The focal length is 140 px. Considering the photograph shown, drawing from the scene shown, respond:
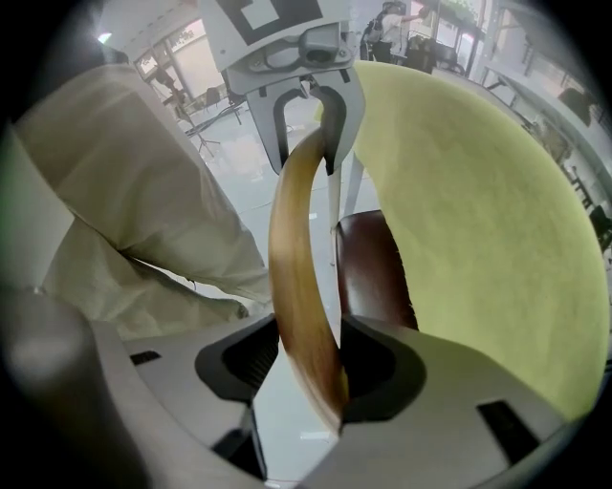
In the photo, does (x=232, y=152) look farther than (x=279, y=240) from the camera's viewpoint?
Yes

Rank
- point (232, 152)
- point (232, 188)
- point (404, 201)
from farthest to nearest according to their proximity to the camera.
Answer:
point (232, 152)
point (232, 188)
point (404, 201)

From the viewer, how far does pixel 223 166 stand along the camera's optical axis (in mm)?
1469

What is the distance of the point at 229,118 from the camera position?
214.2 cm

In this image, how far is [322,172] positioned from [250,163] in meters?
0.85

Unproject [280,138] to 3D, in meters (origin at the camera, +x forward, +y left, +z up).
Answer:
(0.124, 0.028, 0.106)

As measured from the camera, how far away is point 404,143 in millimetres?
152

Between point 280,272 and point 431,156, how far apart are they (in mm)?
199

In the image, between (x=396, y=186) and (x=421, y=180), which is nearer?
(x=421, y=180)

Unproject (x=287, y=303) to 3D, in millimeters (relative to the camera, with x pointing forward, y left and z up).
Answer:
(83, 13, -35)

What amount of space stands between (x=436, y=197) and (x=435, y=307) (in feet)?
0.47

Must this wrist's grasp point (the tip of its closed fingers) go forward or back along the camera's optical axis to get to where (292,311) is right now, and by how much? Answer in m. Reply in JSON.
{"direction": "back", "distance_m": 0.026}

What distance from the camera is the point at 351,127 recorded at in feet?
0.39

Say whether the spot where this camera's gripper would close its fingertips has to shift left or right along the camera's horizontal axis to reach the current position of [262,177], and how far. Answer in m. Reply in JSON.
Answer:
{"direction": "left", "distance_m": 0.439}

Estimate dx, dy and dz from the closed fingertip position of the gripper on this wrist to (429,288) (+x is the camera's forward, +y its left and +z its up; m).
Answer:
(0.053, -0.173, -0.007)

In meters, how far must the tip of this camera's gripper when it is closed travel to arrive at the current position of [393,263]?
0.21

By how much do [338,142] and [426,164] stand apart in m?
0.11

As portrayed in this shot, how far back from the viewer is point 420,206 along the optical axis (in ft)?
0.52

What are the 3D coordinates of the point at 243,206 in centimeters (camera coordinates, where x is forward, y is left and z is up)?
(116.0, 56.2, 32.9)

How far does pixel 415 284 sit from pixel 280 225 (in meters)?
0.22

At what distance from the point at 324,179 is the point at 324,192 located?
16.0 cm

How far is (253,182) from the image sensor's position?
4.151 ft

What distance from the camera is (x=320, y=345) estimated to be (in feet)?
0.25

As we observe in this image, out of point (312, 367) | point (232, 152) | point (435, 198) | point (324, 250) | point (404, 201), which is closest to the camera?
point (312, 367)

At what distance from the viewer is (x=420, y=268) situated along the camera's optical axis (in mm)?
177

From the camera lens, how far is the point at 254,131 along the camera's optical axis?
177.2 centimetres
